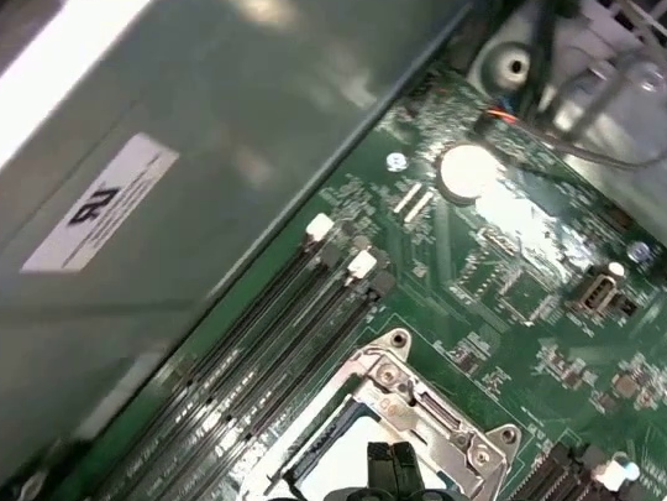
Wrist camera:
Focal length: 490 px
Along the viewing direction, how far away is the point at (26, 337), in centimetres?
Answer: 10.0 centimetres
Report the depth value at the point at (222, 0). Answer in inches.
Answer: 3.0 inches
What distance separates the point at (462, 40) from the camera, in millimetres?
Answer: 183 millimetres
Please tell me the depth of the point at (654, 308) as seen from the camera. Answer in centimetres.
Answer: 18.2 centimetres
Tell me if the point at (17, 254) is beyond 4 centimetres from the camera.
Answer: yep
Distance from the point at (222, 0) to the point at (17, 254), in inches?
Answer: 2.0 inches
